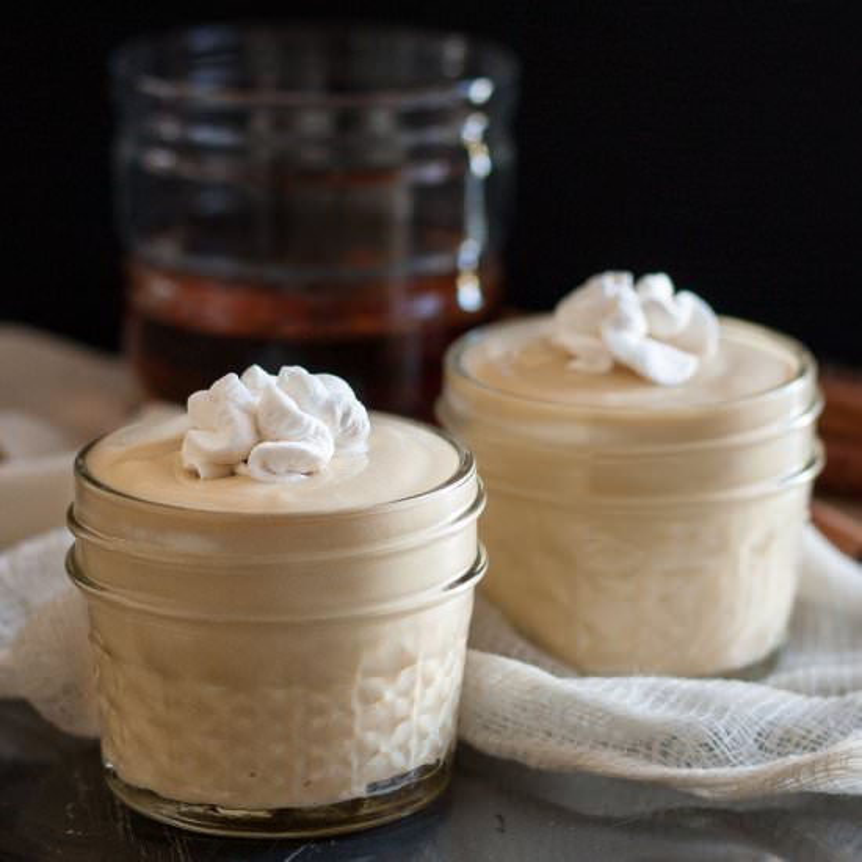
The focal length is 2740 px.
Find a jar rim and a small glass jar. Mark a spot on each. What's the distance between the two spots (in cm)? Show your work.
Jar rim: at (223, 38), depth ≈ 67.2 cm
Small glass jar: at (278, 655), depth ≈ 44.5 cm
Gap across the image ≈ 13.5 cm
Depth gap = 67.2 - 44.5 = 22.7 cm
Straight-line distance = √(gap across the image² + depth gap²) = √(13.5² + 22.7²) = 26.4 cm
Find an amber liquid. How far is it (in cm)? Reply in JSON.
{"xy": [303, 329], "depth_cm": 61.5}
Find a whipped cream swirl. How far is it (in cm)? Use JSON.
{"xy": [273, 425], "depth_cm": 45.0}
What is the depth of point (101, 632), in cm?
46.2
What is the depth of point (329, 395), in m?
0.46
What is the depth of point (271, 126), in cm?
63.7
